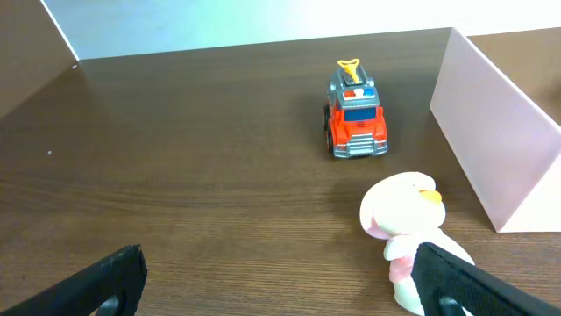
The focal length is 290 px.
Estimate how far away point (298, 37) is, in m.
0.585
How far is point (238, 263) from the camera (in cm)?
24.5
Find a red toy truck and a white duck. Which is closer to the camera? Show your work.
Red toy truck: pixel (356, 122), depth ≈ 29.2 cm
White duck: pixel (405, 219), depth ≈ 21.1 cm
Depths: 21.1 < 29.2
Closer: white duck
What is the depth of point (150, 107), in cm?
45.8
